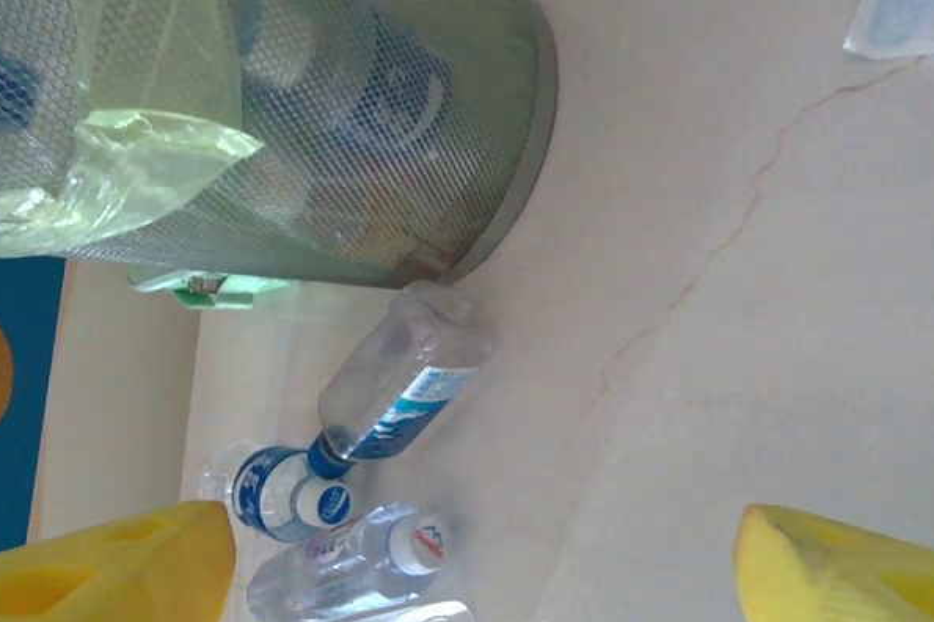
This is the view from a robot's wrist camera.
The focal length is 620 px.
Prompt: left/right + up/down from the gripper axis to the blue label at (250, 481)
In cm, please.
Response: Left: 16.0 cm, down: 22.3 cm.

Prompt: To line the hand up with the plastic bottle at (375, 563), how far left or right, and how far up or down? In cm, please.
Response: Left: 5.8 cm, down: 20.2 cm.

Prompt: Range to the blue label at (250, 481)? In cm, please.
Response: 42.4 cm.

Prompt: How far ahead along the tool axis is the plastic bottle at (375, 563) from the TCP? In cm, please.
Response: 17.0 cm.

